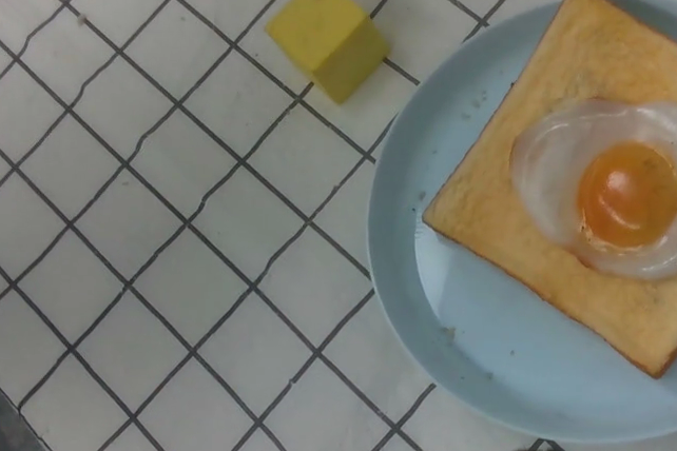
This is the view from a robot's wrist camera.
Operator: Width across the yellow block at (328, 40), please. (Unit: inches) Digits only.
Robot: 1.9
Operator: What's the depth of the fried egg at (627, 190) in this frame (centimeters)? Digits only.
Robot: 36.4
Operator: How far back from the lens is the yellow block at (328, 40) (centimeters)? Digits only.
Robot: 42.2
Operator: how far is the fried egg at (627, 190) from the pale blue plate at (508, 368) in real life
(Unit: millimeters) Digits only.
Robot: 86
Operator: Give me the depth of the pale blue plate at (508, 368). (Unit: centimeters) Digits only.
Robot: 39.2
